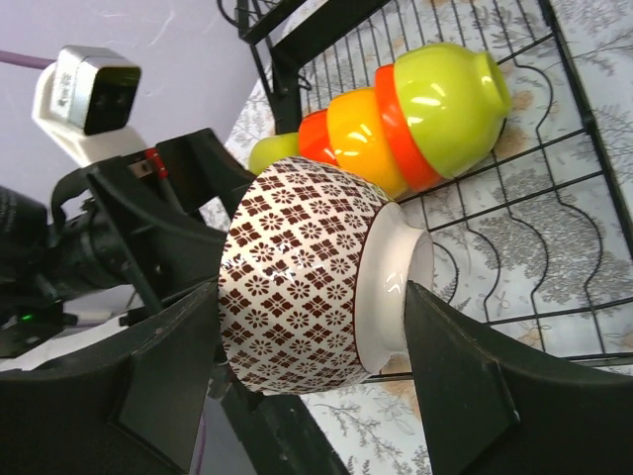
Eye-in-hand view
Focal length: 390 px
[request] Is it the case that the spot at pixel 486,152 is closer to the camera than the spot at pixel 16,125? Return JSON.
[reply] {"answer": true}
[request] In this picture, how far from the camera is the spot at pixel 39,447 in mm? Return JSON.
[reply] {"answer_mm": 56}
[request] depth of the spot at pixel 421,223
[mm] Return JSON.
[reply] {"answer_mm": 389}
